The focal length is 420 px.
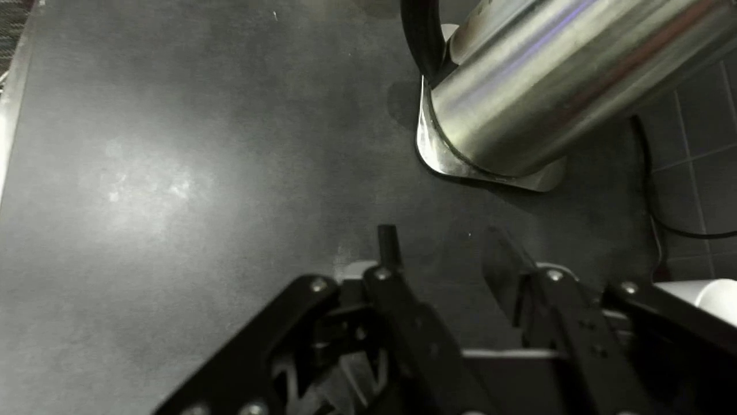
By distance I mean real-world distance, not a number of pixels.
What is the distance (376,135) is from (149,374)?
0.271 metres

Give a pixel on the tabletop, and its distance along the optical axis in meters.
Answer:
(230, 185), 0.355 meters

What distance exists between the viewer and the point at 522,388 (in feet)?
0.278

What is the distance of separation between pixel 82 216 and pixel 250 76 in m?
0.177

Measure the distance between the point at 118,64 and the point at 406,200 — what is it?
0.272 metres

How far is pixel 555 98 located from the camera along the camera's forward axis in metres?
0.293

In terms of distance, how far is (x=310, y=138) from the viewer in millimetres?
384

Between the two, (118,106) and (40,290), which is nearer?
(40,290)

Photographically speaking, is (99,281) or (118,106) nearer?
(99,281)

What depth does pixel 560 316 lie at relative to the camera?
0.323 ft

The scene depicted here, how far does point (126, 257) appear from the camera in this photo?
321mm

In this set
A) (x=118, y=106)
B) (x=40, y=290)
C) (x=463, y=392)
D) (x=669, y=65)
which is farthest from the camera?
(x=118, y=106)

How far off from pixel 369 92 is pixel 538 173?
18.1 cm

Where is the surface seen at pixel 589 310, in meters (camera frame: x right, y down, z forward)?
(0.053, 0.025, 0.101)

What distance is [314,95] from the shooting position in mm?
394

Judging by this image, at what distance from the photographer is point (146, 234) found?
32.8cm

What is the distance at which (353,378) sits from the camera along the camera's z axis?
13.74 inches

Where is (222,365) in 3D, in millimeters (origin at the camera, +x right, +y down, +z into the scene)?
(-30, 33, 87)

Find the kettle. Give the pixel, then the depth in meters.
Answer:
(535,92), 0.298 meters
